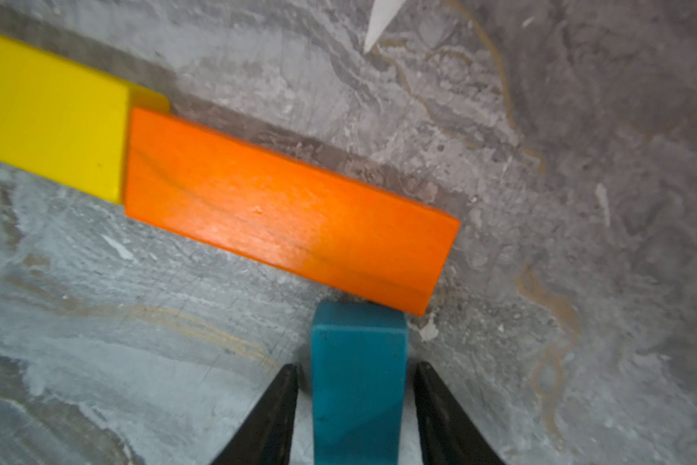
The orange body block at column 211, row 187 is positioned to the gripper's left.
Aligning the fingers with the yellow block at column 66, row 106, as seen in the wrist camera, takes a vertical move of 0.08 m up.
Along the gripper's pointing direction, the yellow block at column 66, row 106 lies ahead of the fingertips by 0.01 m.
Pointing the fingers straight at the teal leg block at column 359, row 333 calls for a shift of 0.00 m left and 0.03 m up.
The up/down offset of the orange body block at column 211, row 187 from the tool axis, in the tool frame, is 0.07 m up.
The off-center distance of the yellow block at column 66, row 106 from the gripper centerline is 0.07 m left.
